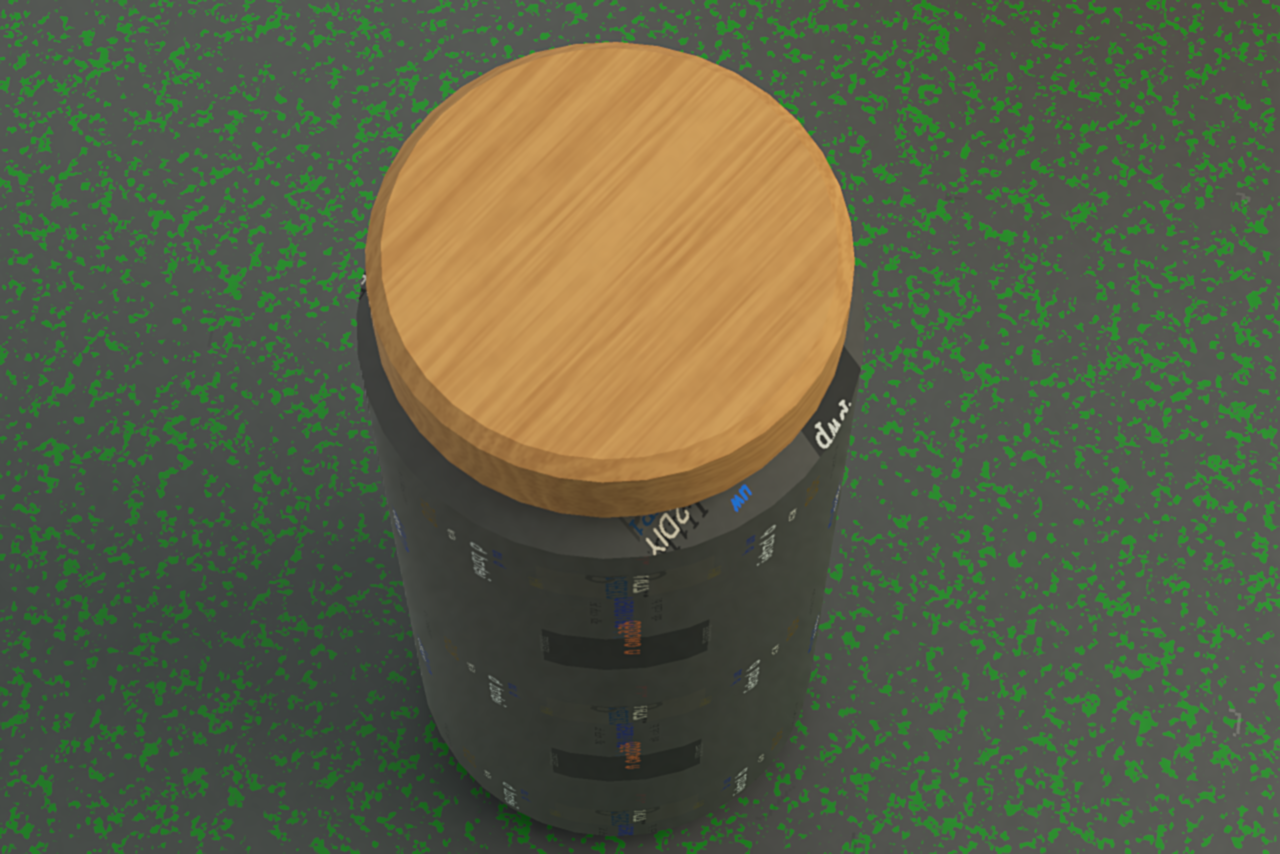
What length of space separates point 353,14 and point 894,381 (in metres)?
0.116

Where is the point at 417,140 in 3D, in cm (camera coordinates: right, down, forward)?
(-2.6, -3.4, 36.7)

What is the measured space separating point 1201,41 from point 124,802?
226 millimetres

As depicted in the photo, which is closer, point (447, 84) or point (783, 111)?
point (783, 111)

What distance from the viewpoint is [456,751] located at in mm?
479

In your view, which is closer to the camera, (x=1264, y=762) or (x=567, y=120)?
(x=567, y=120)

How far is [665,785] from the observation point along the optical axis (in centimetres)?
45.8

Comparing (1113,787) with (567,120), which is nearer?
(567,120)

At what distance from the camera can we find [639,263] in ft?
1.183

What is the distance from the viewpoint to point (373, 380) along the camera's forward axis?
1.231 feet

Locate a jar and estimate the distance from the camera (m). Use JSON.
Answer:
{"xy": [612, 424], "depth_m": 0.352}

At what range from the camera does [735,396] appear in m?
0.354

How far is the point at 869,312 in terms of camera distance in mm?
521

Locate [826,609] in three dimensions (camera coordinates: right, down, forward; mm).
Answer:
(30, 29, 501)

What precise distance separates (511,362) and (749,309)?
0.028 meters

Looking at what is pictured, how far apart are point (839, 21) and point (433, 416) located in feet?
0.685

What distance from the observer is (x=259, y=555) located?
504 millimetres

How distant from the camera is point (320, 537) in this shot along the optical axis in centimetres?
50.5
